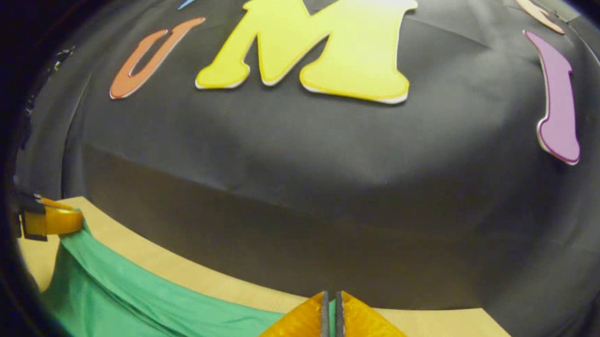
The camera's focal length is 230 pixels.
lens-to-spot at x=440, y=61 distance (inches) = 9
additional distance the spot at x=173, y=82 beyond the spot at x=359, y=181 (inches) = 4
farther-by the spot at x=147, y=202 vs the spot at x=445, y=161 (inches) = 5
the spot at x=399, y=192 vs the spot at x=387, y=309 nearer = spot at x=399, y=192
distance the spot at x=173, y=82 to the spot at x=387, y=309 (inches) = 25
